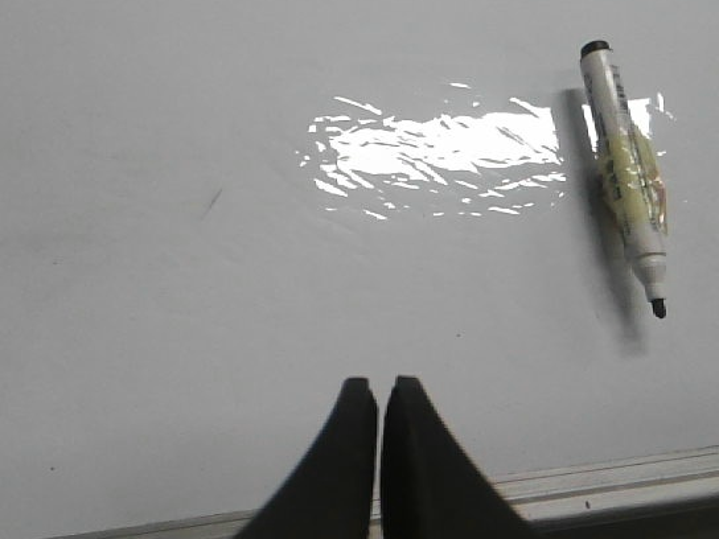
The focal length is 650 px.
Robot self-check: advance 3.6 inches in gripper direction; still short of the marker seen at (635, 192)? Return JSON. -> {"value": true}
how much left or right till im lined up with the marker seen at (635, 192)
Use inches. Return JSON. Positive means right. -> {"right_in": 4.3}
